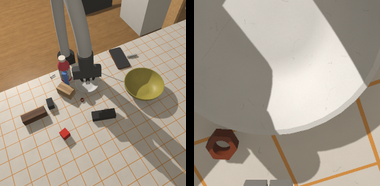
Could you estimate how far the bowl at [265, 13] is from the camera, in cm?

17.7cm

Work out how far the spot at pixel [225, 82] is from the camera's viewpoint. Answer in cm.

18.5cm

Is the spot at pixel [203, 84] nearer to the camera than the spot at pixel [203, 181], or the other way round?

the spot at pixel [203, 84]

How far into the scene is the nut at [220, 150], counting from the camera, in cm?

21.4cm

What distance separates the spot at pixel [209, 126] from the camera, in cm?

21.1cm

How far from the bowl at [265, 13] is the nut at [220, 150], in cm?

8.9cm

